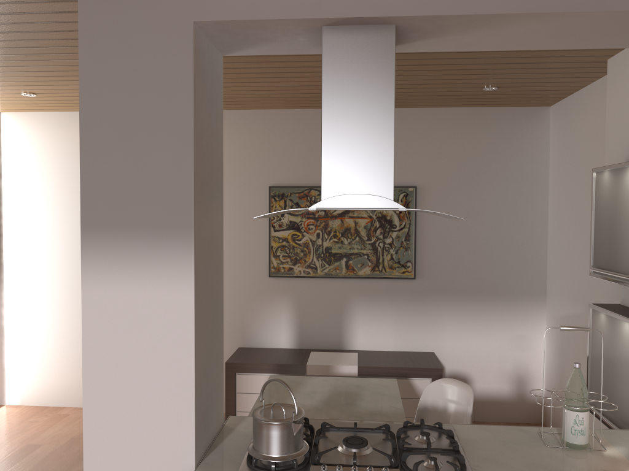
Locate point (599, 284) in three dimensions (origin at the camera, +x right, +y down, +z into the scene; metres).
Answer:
(1.89, 0.32, 3.61)

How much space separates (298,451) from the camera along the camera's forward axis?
74.5 inches

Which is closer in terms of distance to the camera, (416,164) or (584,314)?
(584,314)

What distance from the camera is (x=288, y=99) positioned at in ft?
14.2

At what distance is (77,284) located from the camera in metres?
4.96

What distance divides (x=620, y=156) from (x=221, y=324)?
2364 mm

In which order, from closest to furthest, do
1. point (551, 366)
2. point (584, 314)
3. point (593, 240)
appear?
point (593, 240) → point (584, 314) → point (551, 366)

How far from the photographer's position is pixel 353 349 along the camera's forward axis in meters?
4.77

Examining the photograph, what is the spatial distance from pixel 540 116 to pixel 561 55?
1.54 meters

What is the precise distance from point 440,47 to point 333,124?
0.59m

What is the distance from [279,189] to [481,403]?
2.55 m

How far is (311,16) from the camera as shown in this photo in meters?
1.79

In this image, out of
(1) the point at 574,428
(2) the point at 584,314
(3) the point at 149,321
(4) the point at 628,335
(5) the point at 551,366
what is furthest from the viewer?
(5) the point at 551,366

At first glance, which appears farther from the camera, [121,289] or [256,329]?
[256,329]

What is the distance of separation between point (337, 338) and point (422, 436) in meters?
2.69

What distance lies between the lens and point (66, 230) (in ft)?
16.2

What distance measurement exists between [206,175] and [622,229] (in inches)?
79.6

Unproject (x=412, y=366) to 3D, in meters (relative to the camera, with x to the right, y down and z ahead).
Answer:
(0.76, 1.02, 4.23)

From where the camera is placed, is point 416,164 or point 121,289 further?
point 416,164

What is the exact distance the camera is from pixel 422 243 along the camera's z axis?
185 inches

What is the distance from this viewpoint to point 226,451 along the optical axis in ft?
6.64

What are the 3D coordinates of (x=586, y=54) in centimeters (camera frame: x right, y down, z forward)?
(154, -103, 309)

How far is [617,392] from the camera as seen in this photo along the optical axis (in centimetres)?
270
